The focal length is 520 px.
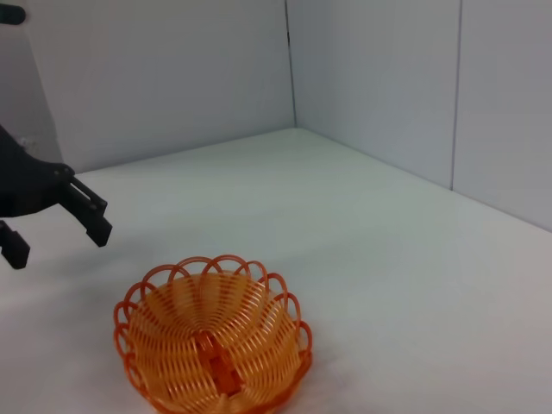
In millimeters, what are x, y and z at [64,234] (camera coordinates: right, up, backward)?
(-247, -29, -600)

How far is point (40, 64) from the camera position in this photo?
2.438ft

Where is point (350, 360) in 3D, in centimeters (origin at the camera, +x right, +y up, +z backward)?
(4.8, -10.5, -36.4)

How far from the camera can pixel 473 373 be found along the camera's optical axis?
1.123 feet

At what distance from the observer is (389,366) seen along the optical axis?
355 mm

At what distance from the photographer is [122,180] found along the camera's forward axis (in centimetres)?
74.9

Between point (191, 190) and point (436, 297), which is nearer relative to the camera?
point (436, 297)

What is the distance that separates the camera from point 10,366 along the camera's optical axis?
1.285 feet

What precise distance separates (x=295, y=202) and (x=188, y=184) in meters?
0.172

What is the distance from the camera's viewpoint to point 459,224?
1.744 feet

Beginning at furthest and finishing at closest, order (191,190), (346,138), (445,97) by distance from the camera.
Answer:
(346,138) > (191,190) > (445,97)

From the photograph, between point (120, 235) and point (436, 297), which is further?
point (120, 235)

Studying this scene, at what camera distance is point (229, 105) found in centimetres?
87.5

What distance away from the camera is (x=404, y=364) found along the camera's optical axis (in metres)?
0.356

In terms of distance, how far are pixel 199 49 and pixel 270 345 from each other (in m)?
0.591

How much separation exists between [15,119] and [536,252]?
761 mm

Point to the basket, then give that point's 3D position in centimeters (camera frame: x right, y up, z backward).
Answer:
[216,345], at (-4.7, -9.9, -37.7)

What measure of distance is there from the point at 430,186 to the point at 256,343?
347mm
